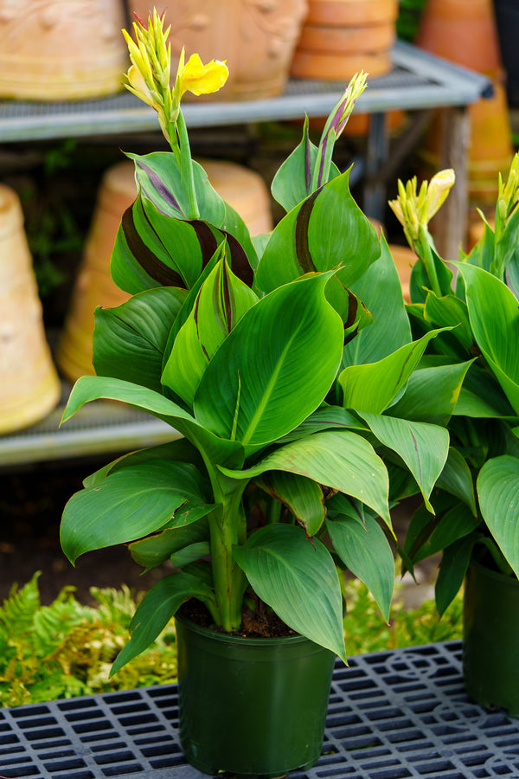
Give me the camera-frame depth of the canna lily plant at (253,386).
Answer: I'd estimate 1.66 m.
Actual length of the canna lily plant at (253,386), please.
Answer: About 0.69 m, I think.
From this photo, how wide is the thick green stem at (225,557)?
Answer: I'd estimate 0.03 m.
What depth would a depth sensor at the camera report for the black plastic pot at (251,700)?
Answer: Roughly 1.74 m from the viewpoint.
